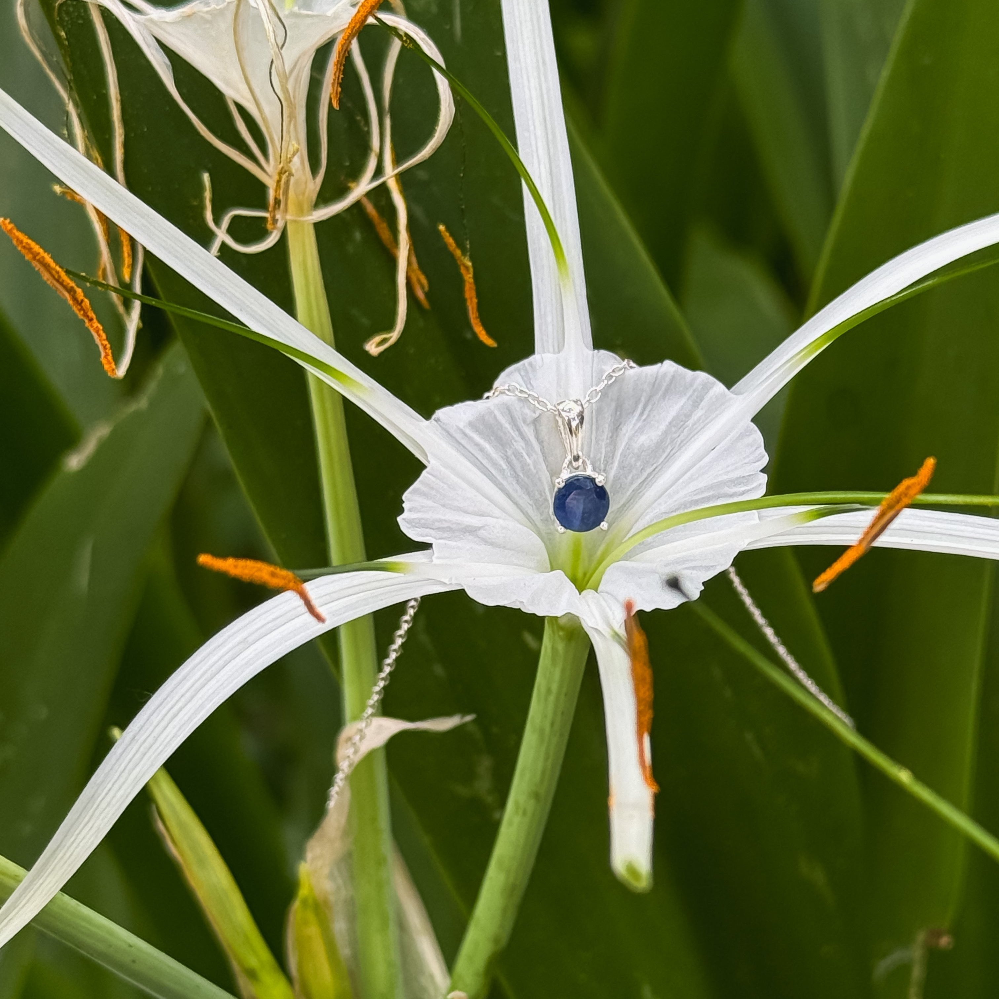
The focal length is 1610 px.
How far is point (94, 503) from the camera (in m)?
0.304
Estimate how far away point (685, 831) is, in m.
0.310
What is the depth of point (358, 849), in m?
0.250
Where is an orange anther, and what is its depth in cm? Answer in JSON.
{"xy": [640, 690], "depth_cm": 19.8}
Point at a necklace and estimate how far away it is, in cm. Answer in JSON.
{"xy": [576, 468], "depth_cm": 23.6}
